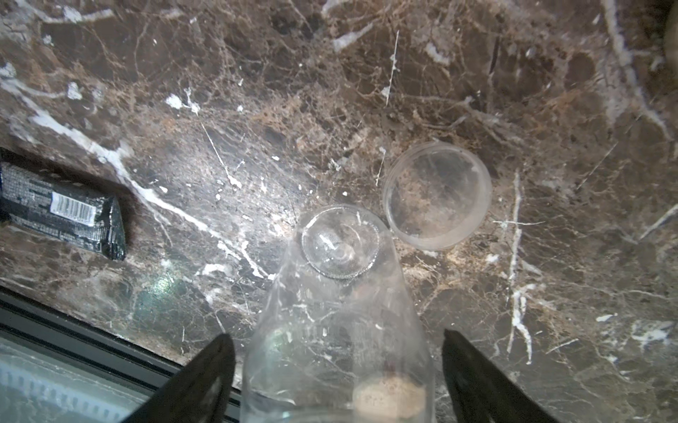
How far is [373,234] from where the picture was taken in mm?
174

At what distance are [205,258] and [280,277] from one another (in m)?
0.060

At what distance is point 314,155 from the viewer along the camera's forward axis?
0.510 ft

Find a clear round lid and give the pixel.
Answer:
[437, 195]

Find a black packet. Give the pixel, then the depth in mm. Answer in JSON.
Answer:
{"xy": [61, 208], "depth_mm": 159}

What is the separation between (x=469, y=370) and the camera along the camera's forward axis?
7.5cm

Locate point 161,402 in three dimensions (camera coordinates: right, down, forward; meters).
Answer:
(-0.047, 0.047, 0.063)

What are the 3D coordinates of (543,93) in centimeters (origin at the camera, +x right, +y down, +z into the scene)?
(12.0, -6.3, 13.8)

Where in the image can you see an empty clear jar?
[339,293]

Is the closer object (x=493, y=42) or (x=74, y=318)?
(x=493, y=42)

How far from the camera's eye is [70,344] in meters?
0.226

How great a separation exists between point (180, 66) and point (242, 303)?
166mm

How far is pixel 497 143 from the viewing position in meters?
0.149

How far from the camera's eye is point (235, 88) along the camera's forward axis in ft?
0.469

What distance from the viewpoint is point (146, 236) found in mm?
182

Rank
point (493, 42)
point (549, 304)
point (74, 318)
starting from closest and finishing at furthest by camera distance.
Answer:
point (493, 42)
point (549, 304)
point (74, 318)

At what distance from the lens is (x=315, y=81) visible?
14.0 cm

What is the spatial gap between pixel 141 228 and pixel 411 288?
0.213 metres

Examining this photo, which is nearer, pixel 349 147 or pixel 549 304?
pixel 349 147

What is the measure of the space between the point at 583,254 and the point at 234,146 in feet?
0.845
